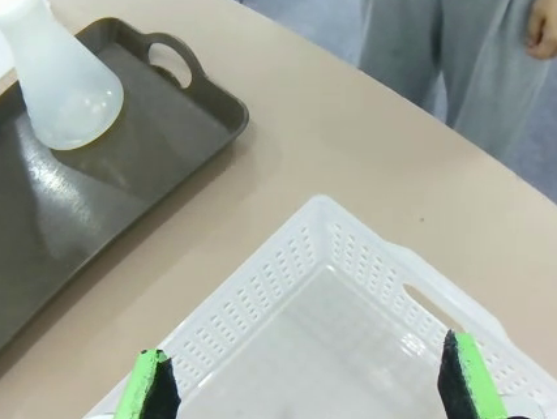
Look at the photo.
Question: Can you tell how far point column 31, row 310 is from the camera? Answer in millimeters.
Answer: Roughly 376 millimeters from the viewpoint.

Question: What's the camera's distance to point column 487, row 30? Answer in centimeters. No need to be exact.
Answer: Approximately 63 centimeters.

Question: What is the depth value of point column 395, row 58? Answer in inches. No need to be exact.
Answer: Depth: 33 inches.

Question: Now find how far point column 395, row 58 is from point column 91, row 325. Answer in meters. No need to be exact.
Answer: Best guess: 0.71 meters.

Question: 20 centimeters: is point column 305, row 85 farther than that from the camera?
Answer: Yes

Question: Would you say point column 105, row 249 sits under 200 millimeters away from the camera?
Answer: No

